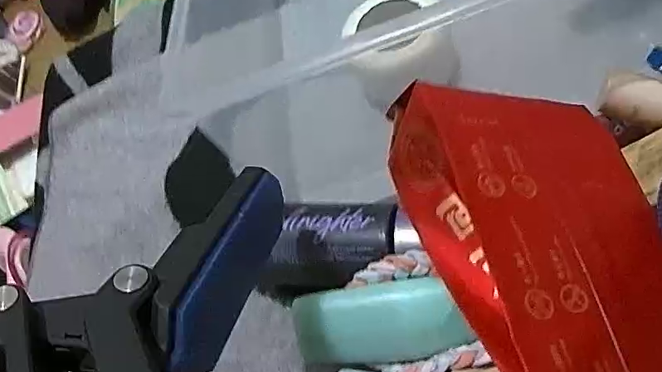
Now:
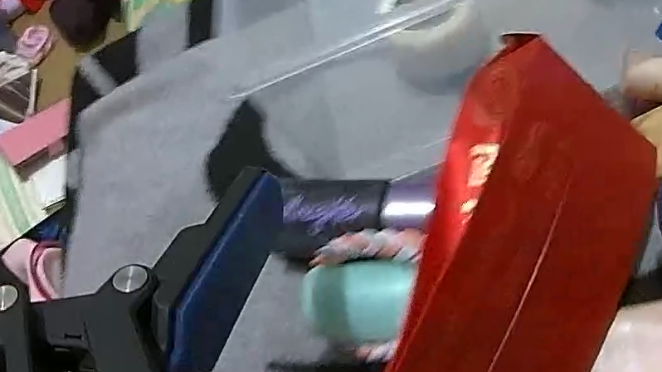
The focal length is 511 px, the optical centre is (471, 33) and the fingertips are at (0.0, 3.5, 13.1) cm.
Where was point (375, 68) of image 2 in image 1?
[343, 89]
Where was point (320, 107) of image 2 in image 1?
[282, 128]
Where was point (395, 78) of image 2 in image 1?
[361, 101]
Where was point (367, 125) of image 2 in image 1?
[324, 153]
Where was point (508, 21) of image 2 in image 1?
[481, 45]
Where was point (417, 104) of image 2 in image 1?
[380, 130]
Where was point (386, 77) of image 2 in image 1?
[353, 100]
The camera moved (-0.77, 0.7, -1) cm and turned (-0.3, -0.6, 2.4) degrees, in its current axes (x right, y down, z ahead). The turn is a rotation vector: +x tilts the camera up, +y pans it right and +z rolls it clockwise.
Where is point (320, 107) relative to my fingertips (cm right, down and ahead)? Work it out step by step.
In image 1: (282, 128)
Lens distortion: too large to triangulate
Estimated depth ≈ 13.6 cm
Right of the camera ≈ -4.2 cm
Down from the camera ≈ 2.0 cm
Offset = (right, down, depth) − fingertips = (-4.2, 2.0, 13.6) − (0.0, 3.5, 13.1) = (-4.2, -1.5, 0.5) cm
Would the fingertips close on that exact spot? maybe
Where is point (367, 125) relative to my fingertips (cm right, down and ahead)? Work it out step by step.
In image 1: (324, 153)
Lens distortion: too large to triangulate
Estimated depth ≈ 14.9 cm
Right of the camera = (x − centre x) × depth / focal length = (367 − 471) × 14.9 / 511 = -3.0 cm
Down from the camera = (y − centre y) × depth / focal length = (125 − 33) × 14.9 / 511 = 2.7 cm
Offset = (right, down, depth) − fingertips = (-3.0, 2.7, 14.9) − (0.0, 3.5, 13.1) = (-3.0, -0.8, 1.8) cm
Would the fingertips close on that exact spot? no
